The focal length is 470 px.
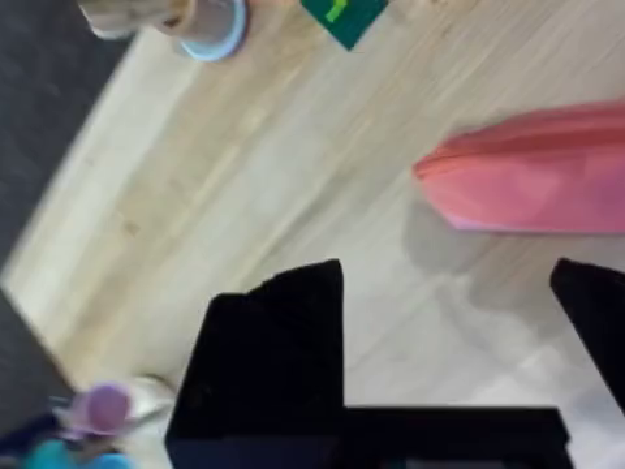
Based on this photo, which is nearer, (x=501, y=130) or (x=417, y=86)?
(x=501, y=130)

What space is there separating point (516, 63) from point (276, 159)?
22.9 centimetres

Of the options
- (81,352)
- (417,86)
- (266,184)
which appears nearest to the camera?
(417,86)

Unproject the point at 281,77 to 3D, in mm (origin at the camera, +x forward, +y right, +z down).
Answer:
(456, -29, -149)

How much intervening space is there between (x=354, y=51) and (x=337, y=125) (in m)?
0.07

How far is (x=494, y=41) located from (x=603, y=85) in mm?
88

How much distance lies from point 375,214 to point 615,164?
20.0 cm

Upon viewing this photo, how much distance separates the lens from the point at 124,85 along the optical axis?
0.55 meters

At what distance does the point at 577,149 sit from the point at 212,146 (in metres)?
0.35

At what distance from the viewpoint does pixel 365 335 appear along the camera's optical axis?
447mm

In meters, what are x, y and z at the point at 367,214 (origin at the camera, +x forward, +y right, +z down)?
(0.432, 0.051, -0.019)

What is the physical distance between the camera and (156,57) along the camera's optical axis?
0.52 metres

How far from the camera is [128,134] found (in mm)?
554

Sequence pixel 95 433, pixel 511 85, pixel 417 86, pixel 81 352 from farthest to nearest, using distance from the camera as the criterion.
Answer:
1. pixel 81 352
2. pixel 95 433
3. pixel 417 86
4. pixel 511 85

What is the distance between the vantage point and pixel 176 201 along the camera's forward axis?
1.753 feet

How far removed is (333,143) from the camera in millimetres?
440

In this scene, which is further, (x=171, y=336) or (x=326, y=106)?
(x=171, y=336)

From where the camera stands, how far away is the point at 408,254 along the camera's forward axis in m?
0.42

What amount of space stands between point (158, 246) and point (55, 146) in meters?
1.74

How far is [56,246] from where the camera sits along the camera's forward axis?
2.084ft

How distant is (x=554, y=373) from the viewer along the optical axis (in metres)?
0.37

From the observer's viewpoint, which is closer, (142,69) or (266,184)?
(266,184)

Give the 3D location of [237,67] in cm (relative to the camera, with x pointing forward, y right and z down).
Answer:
(47.7, -7.3, -16.6)
